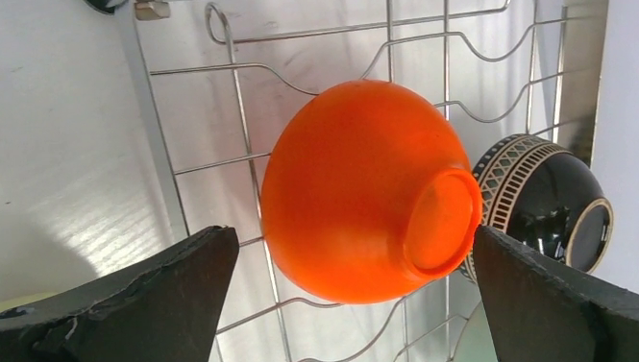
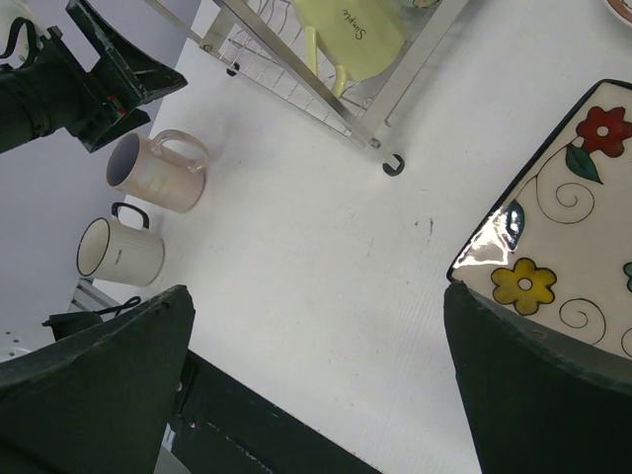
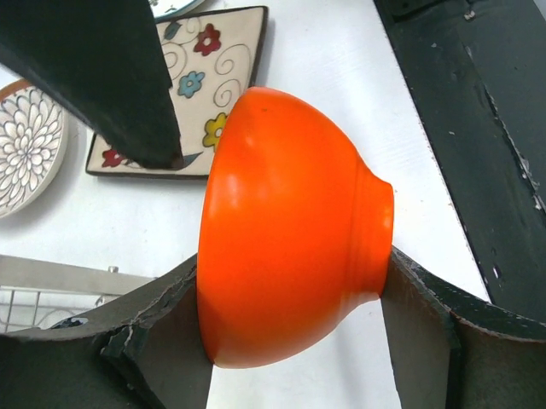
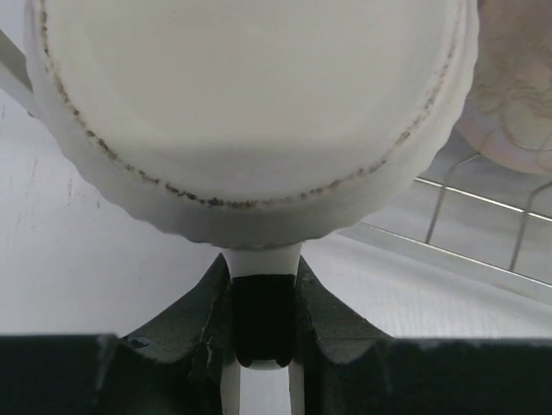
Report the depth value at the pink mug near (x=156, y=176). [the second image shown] about 597mm
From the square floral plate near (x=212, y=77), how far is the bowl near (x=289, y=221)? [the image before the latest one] about 375mm
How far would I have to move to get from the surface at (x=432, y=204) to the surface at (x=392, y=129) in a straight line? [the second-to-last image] about 83mm
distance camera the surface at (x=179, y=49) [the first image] about 207mm
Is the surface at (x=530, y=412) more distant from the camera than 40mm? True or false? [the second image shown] true
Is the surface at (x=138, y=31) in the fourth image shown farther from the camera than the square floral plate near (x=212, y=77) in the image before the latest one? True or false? false
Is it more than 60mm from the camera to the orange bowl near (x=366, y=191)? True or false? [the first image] true
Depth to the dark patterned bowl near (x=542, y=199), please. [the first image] about 234mm
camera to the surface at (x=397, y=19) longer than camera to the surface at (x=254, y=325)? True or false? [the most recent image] false
